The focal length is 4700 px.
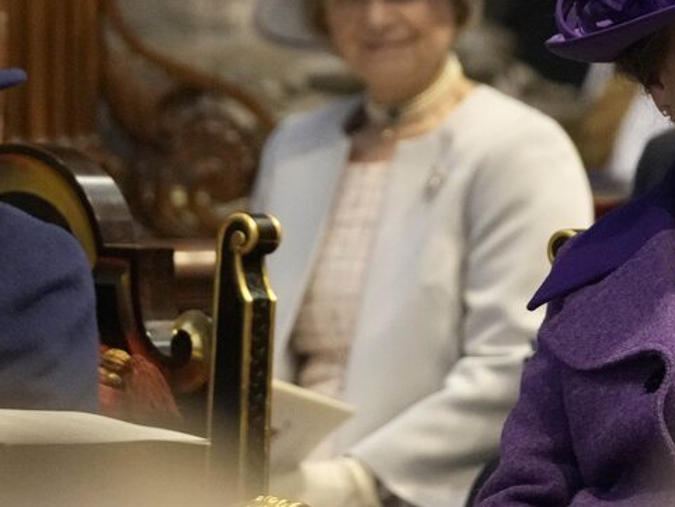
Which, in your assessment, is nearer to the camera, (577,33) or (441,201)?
(577,33)

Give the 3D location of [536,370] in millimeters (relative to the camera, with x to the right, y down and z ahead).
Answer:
(260, 152, 6140)

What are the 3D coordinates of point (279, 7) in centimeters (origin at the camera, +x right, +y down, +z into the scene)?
(-12, -51, 966)

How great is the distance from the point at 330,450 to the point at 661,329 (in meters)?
2.96

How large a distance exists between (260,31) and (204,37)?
2.67 meters

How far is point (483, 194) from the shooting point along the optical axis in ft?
28.3

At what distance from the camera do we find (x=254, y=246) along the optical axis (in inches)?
244

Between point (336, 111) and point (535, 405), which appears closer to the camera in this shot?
point (535, 405)

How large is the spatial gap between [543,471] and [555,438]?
0.19ft

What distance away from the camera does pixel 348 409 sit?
774 centimetres

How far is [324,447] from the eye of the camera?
8.71 metres

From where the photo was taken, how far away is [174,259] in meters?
7.48

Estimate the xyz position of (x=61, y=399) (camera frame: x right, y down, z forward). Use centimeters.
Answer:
(-38, 20, 647)

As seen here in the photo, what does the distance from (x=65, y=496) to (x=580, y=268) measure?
106cm

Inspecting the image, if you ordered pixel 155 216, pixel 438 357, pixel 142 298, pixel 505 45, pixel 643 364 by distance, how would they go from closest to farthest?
pixel 643 364 < pixel 142 298 < pixel 438 357 < pixel 155 216 < pixel 505 45

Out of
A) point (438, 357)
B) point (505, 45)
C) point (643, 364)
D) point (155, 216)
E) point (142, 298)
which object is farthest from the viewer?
point (505, 45)

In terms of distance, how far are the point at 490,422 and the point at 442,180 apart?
1.93ft

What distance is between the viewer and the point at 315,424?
7.82 metres

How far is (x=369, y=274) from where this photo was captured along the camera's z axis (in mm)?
8822

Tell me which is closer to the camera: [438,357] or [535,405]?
[535,405]

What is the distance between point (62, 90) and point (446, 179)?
2285 mm

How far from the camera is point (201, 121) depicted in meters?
11.3

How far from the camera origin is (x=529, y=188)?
28.0 feet
